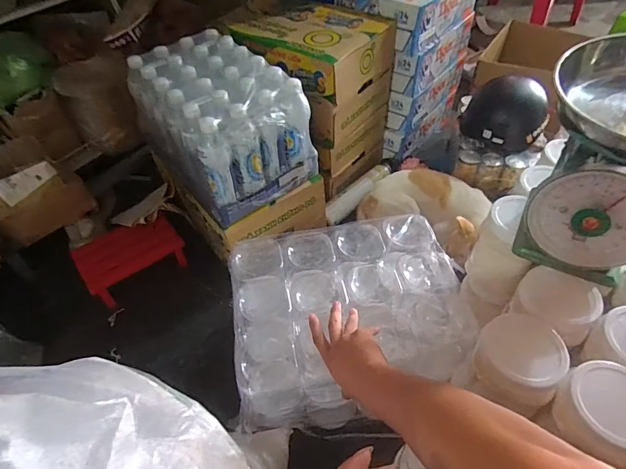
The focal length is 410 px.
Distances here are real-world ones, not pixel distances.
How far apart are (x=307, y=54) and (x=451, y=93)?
26.66 inches

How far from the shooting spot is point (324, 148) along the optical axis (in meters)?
1.064

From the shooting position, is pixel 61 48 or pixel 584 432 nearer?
pixel 584 432

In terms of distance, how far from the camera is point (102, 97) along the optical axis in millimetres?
1165

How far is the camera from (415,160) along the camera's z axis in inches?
51.95

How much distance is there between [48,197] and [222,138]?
0.561 m

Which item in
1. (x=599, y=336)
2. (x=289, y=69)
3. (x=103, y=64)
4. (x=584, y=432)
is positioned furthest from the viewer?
(x=103, y=64)

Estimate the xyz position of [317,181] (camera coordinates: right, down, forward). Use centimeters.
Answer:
(1.0, -12.5, 96.8)

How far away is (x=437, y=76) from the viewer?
1229mm

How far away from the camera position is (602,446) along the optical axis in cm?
42.6

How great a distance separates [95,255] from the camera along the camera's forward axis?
1.059m

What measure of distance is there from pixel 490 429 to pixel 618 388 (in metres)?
0.274

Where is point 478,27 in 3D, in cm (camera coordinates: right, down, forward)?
(91.8, -115.2, 227.0)

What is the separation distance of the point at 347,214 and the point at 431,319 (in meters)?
0.546

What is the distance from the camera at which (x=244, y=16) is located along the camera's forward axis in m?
1.078

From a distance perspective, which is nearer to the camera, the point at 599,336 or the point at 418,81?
the point at 599,336

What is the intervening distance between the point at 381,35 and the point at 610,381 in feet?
2.846

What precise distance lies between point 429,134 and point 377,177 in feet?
1.131

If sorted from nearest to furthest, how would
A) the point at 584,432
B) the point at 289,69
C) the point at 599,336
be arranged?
the point at 584,432 < the point at 599,336 < the point at 289,69

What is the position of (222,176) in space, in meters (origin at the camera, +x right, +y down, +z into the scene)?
(-0.174, -0.113, 0.787)

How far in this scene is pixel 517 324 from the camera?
1.676 ft

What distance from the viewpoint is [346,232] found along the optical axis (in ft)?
2.589

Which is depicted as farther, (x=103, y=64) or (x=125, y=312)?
(x=103, y=64)
